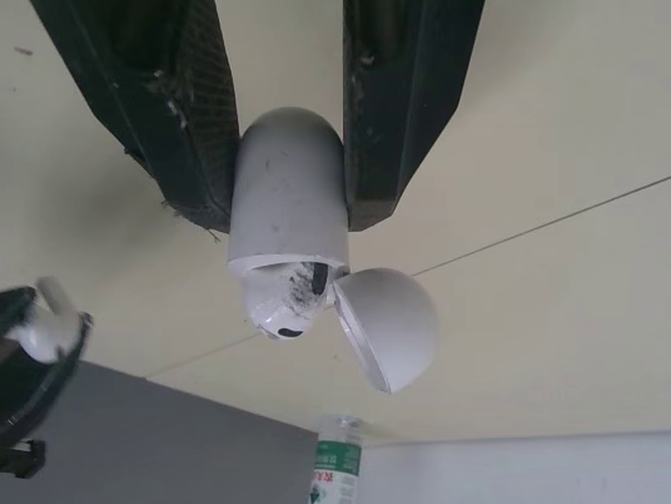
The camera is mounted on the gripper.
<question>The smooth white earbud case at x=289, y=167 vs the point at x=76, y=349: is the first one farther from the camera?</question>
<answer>No</answer>
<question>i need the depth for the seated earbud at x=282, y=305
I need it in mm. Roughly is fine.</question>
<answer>77 millimetres</answer>
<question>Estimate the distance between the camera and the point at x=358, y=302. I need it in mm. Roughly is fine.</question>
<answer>78 millimetres</answer>
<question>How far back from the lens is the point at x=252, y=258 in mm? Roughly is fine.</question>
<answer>75 millimetres</answer>
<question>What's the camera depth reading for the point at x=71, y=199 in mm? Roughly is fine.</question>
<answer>280 millimetres</answer>
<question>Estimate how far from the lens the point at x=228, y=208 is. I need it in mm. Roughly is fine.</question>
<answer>82 millimetres</answer>
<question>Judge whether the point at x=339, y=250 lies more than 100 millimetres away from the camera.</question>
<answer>No</answer>
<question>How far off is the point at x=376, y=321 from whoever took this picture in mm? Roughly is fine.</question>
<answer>77 millimetres</answer>
